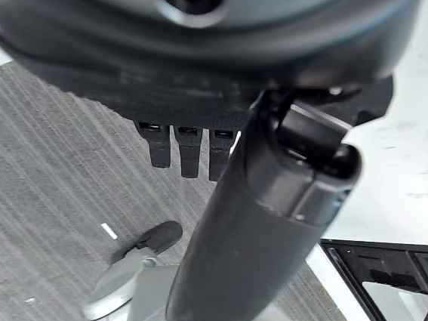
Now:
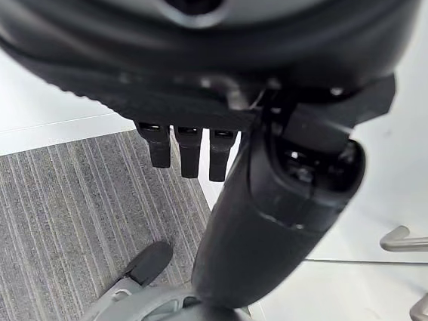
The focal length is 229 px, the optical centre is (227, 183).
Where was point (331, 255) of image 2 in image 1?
hidden
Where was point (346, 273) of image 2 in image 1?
hidden
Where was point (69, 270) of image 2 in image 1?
[87, 168]
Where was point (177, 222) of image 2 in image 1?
hidden
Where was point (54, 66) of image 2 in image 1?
on the gripper
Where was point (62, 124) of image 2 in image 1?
hidden
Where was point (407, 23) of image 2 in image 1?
on the gripper
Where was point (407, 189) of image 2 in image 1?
out of view
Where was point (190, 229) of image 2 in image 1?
hidden
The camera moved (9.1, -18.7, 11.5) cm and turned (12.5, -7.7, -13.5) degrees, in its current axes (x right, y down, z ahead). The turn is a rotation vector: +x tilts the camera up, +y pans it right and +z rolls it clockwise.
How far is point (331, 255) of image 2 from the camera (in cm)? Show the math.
Same point in image 1: hidden, so can't triangulate
Depth: about 27.6 cm
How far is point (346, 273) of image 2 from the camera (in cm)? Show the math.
Same point in image 1: hidden, so can't triangulate
Depth: about 26.5 cm
